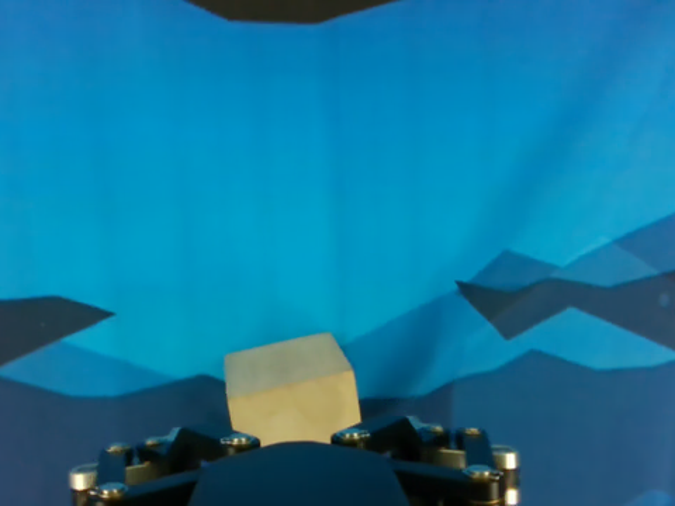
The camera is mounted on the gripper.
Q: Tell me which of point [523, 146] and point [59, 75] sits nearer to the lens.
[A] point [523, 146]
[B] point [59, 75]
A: B
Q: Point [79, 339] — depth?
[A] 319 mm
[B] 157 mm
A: A
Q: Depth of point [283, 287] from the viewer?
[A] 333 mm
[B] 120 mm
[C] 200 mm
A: A
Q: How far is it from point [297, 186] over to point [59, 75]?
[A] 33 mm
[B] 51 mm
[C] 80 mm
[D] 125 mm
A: D
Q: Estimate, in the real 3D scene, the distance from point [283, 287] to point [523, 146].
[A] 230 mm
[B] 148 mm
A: B
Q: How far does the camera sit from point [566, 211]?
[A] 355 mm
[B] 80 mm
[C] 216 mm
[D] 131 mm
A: A
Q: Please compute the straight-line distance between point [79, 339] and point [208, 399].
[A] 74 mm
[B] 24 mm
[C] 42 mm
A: A
